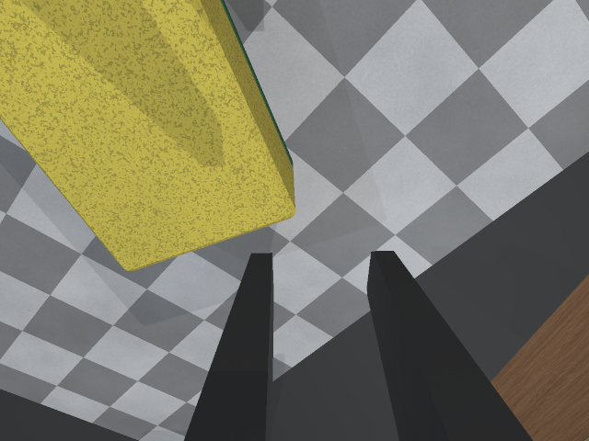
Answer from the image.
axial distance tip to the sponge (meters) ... 0.028
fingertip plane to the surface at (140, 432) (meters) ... 0.076
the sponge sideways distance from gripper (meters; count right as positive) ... -0.049
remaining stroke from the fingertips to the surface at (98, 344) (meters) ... 0.073
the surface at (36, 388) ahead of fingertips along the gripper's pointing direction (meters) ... 0.074
